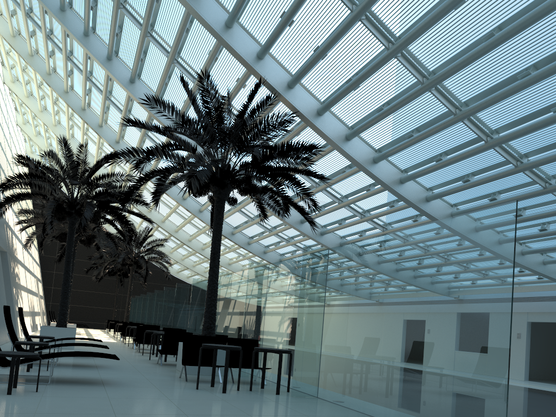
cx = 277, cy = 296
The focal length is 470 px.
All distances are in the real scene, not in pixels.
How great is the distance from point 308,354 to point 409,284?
256 centimetres

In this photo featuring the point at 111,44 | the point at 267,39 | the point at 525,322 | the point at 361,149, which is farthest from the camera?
the point at 525,322

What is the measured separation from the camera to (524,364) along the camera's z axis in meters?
18.1

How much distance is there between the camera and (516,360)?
18422 millimetres

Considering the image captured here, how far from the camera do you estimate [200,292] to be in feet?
53.1

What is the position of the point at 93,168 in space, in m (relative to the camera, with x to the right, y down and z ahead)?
(-5.78, -4.00, 14.79)

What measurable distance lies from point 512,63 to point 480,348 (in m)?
26.6

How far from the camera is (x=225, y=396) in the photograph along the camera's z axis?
297 inches

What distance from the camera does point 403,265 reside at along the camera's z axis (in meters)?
6.46

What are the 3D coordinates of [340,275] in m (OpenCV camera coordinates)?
(1.05, -0.36, 8.00)

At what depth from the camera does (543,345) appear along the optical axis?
20.0 metres

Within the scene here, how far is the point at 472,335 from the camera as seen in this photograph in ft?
17.1

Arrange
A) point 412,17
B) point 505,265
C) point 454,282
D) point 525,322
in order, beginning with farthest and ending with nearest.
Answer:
point 412,17 > point 525,322 > point 454,282 > point 505,265

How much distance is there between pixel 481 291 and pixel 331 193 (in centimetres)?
1075

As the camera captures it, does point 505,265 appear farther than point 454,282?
No

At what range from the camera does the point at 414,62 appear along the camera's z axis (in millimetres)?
9160

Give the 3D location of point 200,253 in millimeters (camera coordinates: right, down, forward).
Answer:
(-4747, -2656, 29042)

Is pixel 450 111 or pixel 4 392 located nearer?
pixel 4 392

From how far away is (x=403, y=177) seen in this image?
12497 mm

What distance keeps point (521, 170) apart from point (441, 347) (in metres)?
6.58

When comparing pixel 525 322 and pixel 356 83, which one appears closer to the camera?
pixel 356 83

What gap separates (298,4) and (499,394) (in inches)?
322

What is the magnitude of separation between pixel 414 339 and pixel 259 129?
6.20m
